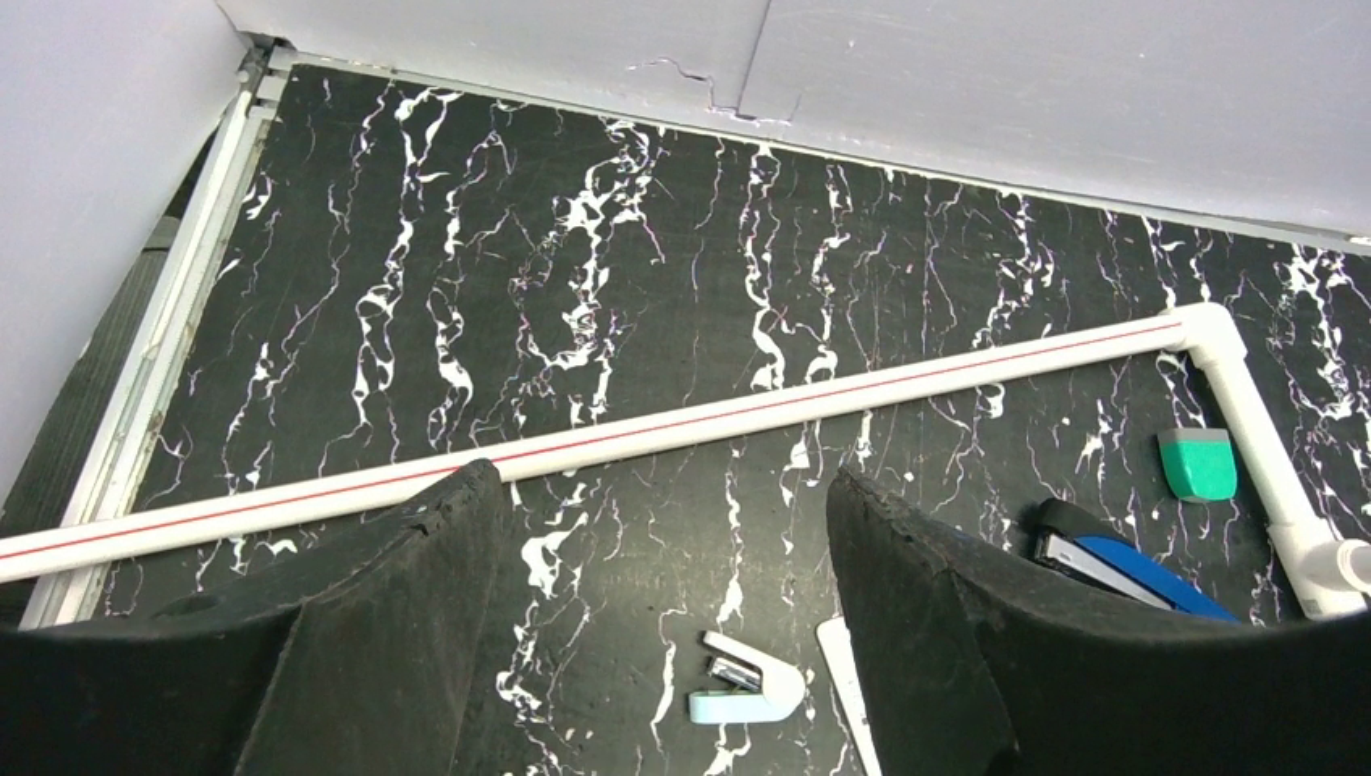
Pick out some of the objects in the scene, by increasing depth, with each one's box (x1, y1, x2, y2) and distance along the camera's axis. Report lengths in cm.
- white plastic strip: [21, 91, 260, 629], 43.8 cm
- blue and black stapler: [1028, 498, 1237, 622], 46.5 cm
- green sharpener: [1158, 428, 1237, 503], 49.7 cm
- white PVC pipe: [0, 304, 1368, 618], 52.7 cm

